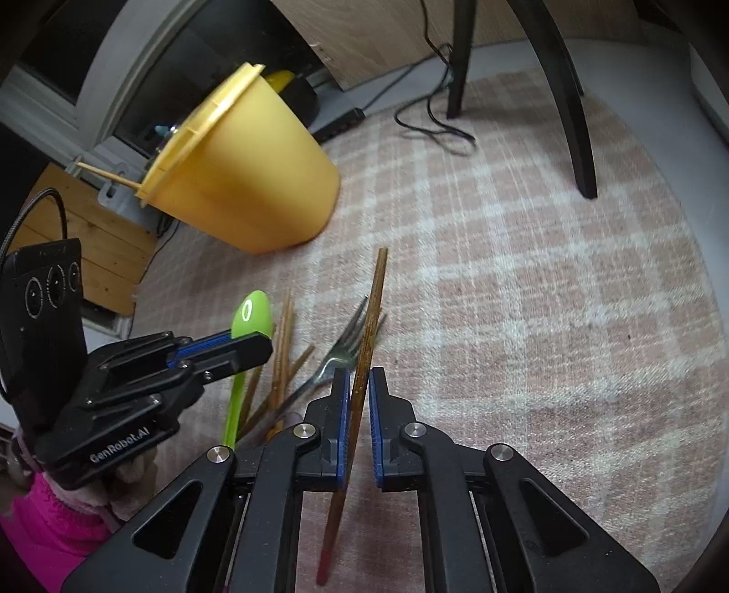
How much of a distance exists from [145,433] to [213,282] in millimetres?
261

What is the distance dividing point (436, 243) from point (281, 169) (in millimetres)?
120

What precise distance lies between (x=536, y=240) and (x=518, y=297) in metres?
0.039

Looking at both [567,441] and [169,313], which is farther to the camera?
[169,313]

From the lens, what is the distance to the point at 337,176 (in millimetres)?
245

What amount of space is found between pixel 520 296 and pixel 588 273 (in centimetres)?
4.5

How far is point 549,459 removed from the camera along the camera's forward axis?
9.8cm

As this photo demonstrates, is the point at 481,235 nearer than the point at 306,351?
Yes

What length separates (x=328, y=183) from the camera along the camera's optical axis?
227 mm

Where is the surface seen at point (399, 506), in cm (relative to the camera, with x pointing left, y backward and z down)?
(-2.2, -12.6, 11.3)

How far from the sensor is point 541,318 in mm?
126

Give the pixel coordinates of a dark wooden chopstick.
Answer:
(372, 319)

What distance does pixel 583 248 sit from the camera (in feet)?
0.399

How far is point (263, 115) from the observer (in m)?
0.153

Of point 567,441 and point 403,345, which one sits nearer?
point 567,441

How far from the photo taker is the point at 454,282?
15.9 cm

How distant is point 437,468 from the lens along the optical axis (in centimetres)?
6.2

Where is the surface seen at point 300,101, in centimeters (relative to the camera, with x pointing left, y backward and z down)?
(8.3, -31.3, -28.1)
